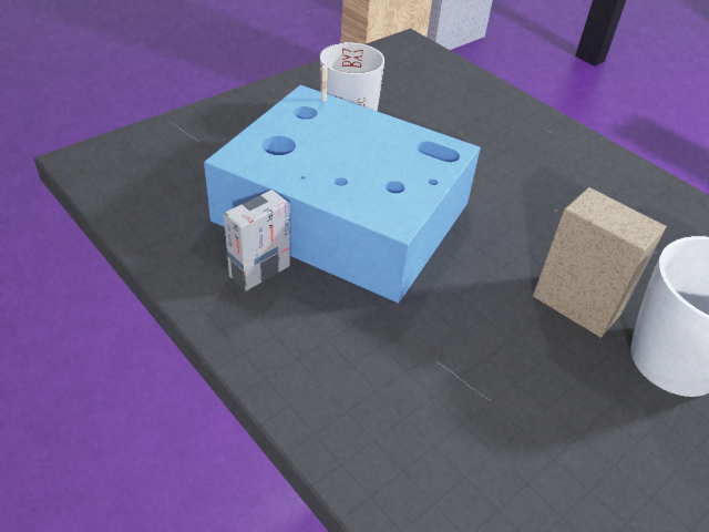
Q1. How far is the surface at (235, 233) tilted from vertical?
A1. ~0°

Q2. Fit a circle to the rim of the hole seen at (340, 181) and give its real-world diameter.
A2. ~1.1 cm

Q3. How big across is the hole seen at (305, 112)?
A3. ~2.2 cm

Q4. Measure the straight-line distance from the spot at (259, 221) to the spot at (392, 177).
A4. ~12.1 cm

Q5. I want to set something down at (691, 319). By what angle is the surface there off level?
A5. ~88°

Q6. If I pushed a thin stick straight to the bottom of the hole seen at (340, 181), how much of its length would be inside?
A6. ~0.5 cm

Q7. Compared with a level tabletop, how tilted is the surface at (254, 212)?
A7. ~1°

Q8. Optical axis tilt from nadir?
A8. ~45°

